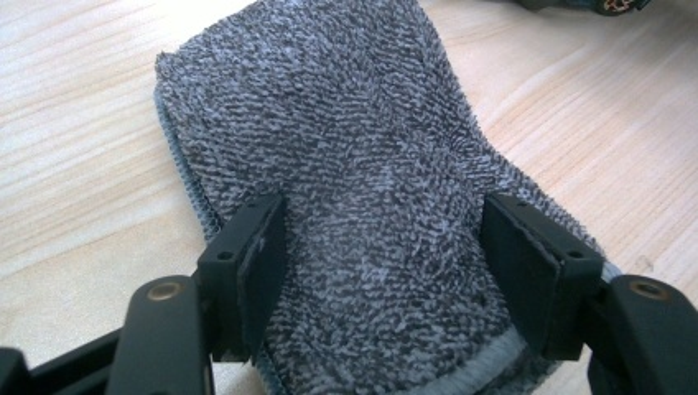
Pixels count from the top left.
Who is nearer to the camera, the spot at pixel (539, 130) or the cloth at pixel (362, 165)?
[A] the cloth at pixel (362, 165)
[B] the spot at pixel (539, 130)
[A]
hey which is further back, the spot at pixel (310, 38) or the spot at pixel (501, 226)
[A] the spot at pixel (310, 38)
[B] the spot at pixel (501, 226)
[A]
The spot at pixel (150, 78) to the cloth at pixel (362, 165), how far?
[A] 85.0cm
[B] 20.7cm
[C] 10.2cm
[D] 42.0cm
[C]
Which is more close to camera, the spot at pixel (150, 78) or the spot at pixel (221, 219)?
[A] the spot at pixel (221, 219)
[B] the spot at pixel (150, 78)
[A]
